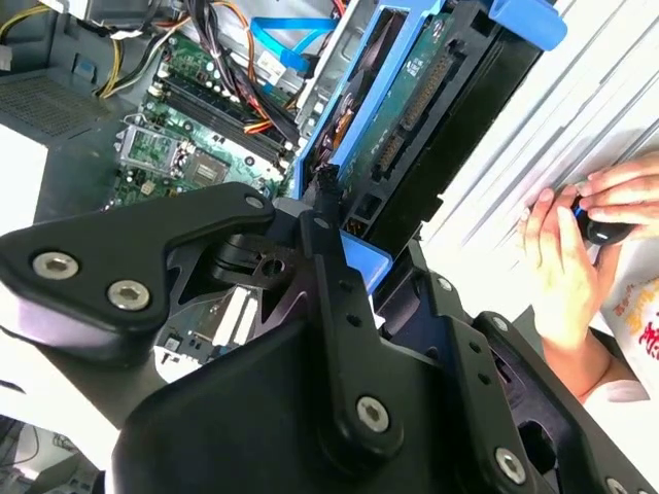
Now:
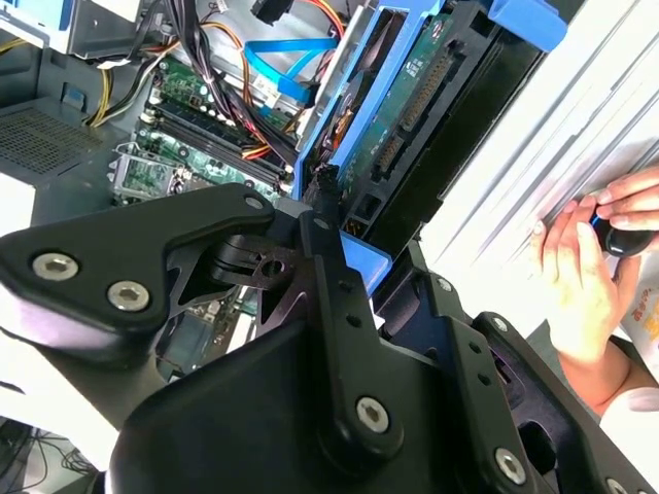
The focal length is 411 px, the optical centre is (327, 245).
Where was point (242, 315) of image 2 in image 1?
[238, 289]
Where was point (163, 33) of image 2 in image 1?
[173, 9]
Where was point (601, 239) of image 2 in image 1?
[582, 226]
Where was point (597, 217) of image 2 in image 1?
[580, 208]
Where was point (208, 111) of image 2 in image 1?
[213, 87]
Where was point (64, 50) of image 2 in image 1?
[82, 16]
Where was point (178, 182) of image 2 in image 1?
[182, 155]
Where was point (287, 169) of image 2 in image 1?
[287, 146]
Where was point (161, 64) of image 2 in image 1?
[170, 39]
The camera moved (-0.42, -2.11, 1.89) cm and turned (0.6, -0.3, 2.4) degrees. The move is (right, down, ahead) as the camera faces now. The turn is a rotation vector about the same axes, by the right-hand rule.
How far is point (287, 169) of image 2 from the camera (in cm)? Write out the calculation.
Match in image 1: (287, 146)
Lens distortion: small
With the camera's turn undone = (287, 146) rotated by (-0.6, 0.3, -2.4) degrees = (285, 152)
Parallax in y = 152 − 169 = -17 px
Pixels from centre = 152 − 245 = -93 px
Depth = (focal length × move down − pixels from centre × move ahead) / parallax = (411 × (-2.11) − (-93) × 1.89) / (-17) = (-867.21 − (-175.77)) / (-17) = -691.44 / (-17) = 40.7 cm
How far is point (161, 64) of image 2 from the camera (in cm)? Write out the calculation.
Match in image 1: (170, 39)
Lens distortion: small
With the camera's turn undone = (170, 39) rotated by (-0.6, 0.3, -2.4) degrees = (165, 51)
Parallax in y = 51 − 64 = -13 px
Pixels from centre = 51 − 245 = -194 px
Depth = (focal length × move down − pixels from centre × move ahead) / parallax = (411 × (-2.11) − (-194) × 1.89) / (-13) = (-867.21 − (-366.66)) / (-13) = -500.55 / (-13) = 38.5 cm
